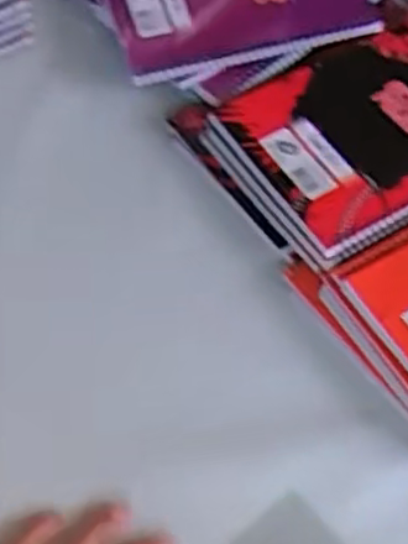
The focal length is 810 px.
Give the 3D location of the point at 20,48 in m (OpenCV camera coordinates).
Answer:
(-0.145, -0.177, 0.714)

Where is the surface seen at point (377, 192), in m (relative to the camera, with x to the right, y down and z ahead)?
(0.123, -0.056, 0.571)

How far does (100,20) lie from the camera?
69.9 cm

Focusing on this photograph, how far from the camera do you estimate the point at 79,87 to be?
710 mm

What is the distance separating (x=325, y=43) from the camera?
66.0cm

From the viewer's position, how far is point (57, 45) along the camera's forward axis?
710mm

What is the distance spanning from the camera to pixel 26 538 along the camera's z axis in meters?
0.480

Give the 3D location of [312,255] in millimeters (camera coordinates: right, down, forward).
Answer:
(76, -11, 566)

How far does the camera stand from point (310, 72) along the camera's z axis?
0.646 metres

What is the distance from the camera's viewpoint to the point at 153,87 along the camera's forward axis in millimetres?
659

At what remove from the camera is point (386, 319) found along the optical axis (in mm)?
514

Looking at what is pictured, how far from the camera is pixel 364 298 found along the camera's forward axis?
528mm
